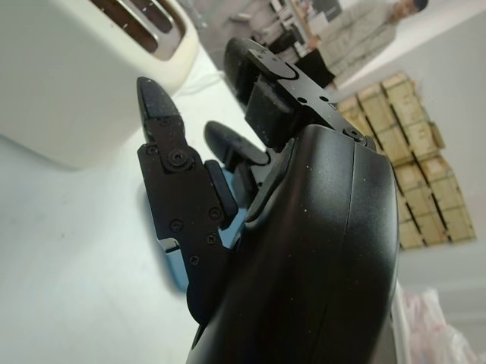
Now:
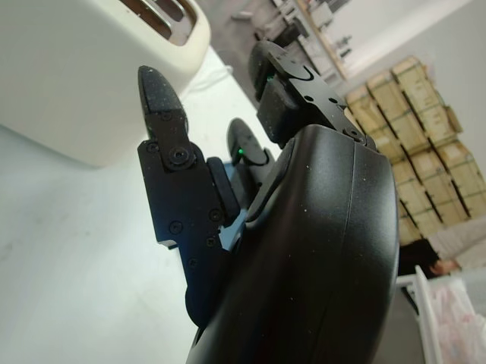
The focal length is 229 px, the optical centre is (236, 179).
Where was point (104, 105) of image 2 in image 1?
[86, 111]
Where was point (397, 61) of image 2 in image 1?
[387, 76]
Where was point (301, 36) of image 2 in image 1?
[297, 43]
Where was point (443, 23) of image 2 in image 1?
[433, 42]
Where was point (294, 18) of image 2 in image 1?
[291, 25]
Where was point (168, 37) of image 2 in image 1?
[153, 50]
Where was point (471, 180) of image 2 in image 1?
[451, 195]
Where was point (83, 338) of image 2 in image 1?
[53, 339]
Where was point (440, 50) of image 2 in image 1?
[429, 67]
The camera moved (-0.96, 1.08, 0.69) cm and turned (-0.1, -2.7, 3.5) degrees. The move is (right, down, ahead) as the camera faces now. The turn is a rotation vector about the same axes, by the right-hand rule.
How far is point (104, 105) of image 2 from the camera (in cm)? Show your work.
In image 1: (86, 111)
Lens distortion: small
Corrected for the turn = (86, 111) rotated by (0.1, 2.7, -3.5) degrees = (97, 121)
Parallax in y = 121 - 105 = 16 px
Pixels from centre = 121 - 179 = -58 px
Depth = (focal length * move down - pixels from centre * move ahead) / parallax = (229 * 1.08 - (-58) * 0.69) / 16 = (247.32 - (-40.02)) / 16 = 287.34 / 16 = 18.0 cm
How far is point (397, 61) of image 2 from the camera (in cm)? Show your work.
In image 1: (387, 76)
Lens distortion: small
Corrected for the turn = (387, 76) rotated by (0.1, 2.7, -3.5) degrees = (396, 62)
Parallax in x = 396 - 397 = -1 px, too small to triangulate
Depth by eye ~ 271.1 cm
